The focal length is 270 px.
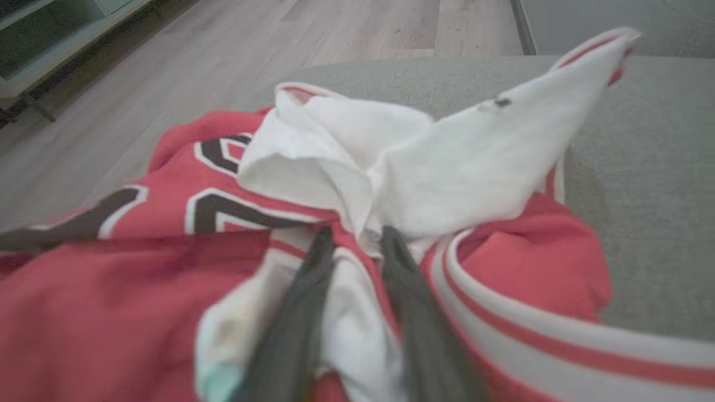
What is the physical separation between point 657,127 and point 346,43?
110.2cm

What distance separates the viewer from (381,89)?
21.4 centimetres

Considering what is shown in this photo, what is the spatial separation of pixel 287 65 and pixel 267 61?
0.366 ft

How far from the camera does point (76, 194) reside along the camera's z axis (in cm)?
78.1

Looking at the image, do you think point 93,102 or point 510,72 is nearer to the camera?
point 510,72

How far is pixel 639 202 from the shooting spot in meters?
0.12

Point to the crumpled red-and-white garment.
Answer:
[447,168]

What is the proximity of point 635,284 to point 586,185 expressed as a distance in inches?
1.93

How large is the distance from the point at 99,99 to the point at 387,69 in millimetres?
1470

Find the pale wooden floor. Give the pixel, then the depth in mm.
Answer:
(335, 33), 1095 mm

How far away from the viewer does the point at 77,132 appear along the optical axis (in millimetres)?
984

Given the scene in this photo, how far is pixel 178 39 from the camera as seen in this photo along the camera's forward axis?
1329 mm

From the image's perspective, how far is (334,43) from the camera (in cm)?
104.8

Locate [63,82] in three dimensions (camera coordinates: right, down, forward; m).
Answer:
(-1.475, -0.662, 1.279)

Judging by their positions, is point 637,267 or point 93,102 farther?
point 93,102

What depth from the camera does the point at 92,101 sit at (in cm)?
110.0

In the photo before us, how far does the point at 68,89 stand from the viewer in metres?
1.23

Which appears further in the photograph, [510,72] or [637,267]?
[510,72]

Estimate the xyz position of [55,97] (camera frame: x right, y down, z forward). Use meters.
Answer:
(-1.434, -0.556, 1.205)
